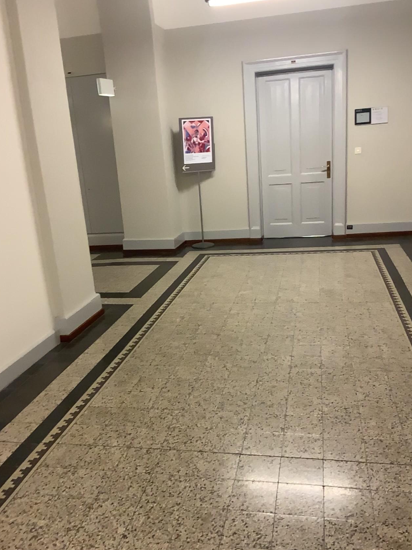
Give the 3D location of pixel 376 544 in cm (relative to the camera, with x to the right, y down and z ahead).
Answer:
(65, 103, 198)

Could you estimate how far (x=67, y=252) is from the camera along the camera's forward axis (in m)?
4.34

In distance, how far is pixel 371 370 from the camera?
337cm

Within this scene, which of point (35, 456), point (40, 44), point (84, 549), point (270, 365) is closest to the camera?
point (84, 549)

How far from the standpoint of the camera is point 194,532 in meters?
2.11

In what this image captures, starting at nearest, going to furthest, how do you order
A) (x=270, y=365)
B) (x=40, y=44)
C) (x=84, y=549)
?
(x=84, y=549), (x=270, y=365), (x=40, y=44)

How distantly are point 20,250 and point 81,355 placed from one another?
0.91m

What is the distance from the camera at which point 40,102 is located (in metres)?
4.04

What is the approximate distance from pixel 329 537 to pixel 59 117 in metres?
3.62

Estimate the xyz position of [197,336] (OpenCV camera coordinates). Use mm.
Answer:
(-71, 488, 4163)

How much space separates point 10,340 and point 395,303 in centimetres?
316

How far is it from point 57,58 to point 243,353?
2.77 m

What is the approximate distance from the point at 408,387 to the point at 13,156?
306 cm

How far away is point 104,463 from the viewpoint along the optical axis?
259 cm

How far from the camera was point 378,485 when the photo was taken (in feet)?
7.53

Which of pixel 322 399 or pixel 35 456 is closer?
pixel 35 456

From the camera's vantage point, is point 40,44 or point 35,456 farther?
point 40,44

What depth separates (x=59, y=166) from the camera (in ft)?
13.9

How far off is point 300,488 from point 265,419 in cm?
61

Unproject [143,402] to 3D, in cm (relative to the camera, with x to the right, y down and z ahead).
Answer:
(-39, 78, 319)

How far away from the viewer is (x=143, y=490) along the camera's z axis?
7.78 feet

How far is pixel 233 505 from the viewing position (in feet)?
7.34
